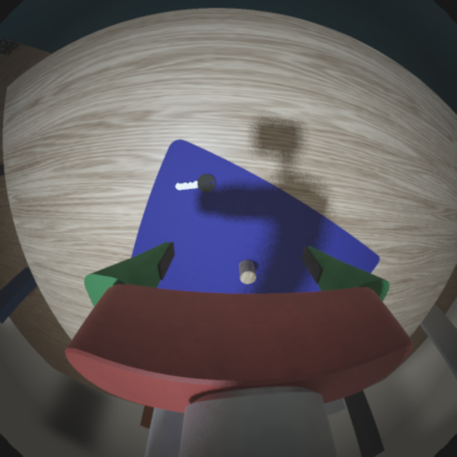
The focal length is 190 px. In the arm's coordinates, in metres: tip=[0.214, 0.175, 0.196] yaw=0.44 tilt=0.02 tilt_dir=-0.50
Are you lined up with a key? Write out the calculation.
Key: pixel (200, 184)
Spot straight below the gripper: (234, 203)
Gap right in the image ≈ -0.043 m
Gap up in the image ≈ 0.024 m
Image right, in the arm's axes = (cos(yaw), sin(yaw)) = (cos(0.44), sin(0.44)) = (0.905, 0.426)
Image up, in the arm's axes = (-sin(yaw), cos(yaw)) = (-0.426, 0.905)
Move = gap right * image right + gap up * image up = -0.043 * (0.905, 0.426) + 0.024 * (-0.426, 0.905) = (-0.049, 0.003) m
New position = tip + move = (0.214, 0.175) + (-0.049, 0.003) = (0.165, 0.178) m
Length of the move = sqrt((-0.049)^2 + 0.003^2) = 0.049 m
Lined up (within 0.02 m)? 0.049 >= 0.02, so no
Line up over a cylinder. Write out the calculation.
Cylinder: pixel (247, 272)
Spot straight below the gripper: (234, 203)
Gap right in the image ≈ 0.022 m
Gap up in the image ≈ -0.083 m
Image right, in the arm's axes = (cos(yaw), sin(yaw)) = (cos(0.44), sin(0.44)) = (0.905, 0.426)
Image up, in the arm's axes = (-sin(yaw), cos(yaw)) = (-0.426, 0.905)
Move = gap right * image right + gap up * image up = 0.022 * (0.905, 0.426) + (-0.083) * (-0.426, 0.905) = (0.055, -0.066) m
New position = tip + move = (0.214, 0.175) + (0.055, -0.066) = (0.269, 0.109) m
Length of the move = sqrt(0.055^2 + (-0.066)^2) = 0.086 m
Lined up before the move (within 0.02 m)? 0.086 >= 0.02, so no
